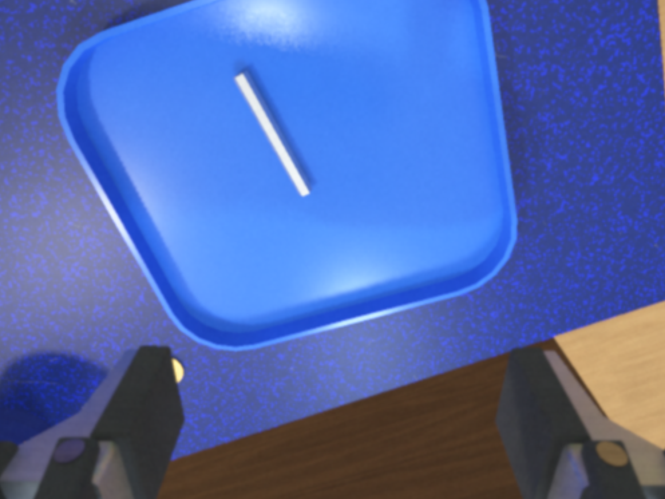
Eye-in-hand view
Distance of the spot at [319, 82] from the lens (inches)?
I'd say 8.7 in.

How far is the tray at [351, 118] located from the spot at [497, 383] (inches)?
Best guess: 23.9 in.

The tray at [351, 118] is how far from the camera (inches)?
It's about 9.0 in away.

